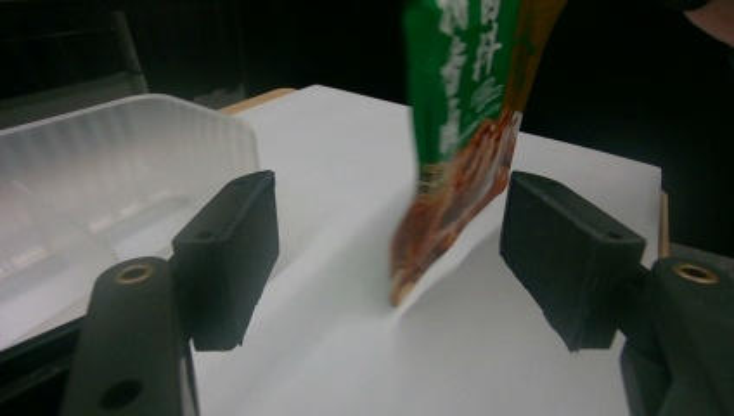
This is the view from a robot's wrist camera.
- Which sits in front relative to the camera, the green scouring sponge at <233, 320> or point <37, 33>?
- no green scouring sponge in view
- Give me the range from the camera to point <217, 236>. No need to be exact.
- 3 inches
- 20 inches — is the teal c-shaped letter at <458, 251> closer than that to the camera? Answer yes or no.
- not in frame
